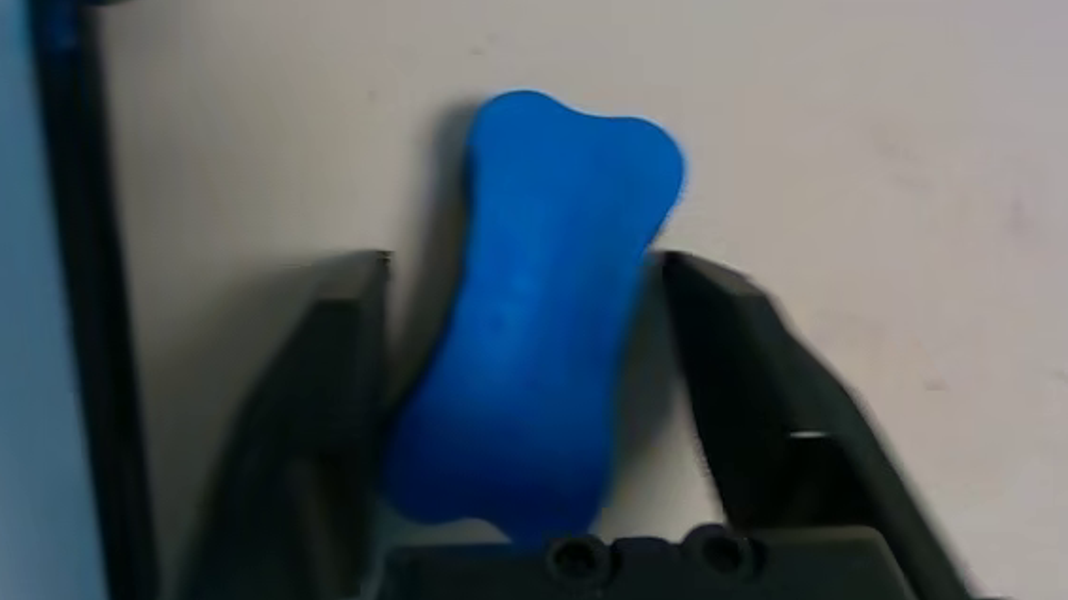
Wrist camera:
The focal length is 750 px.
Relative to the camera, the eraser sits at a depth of 127 millimetres.
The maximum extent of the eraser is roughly 71 millimetres.
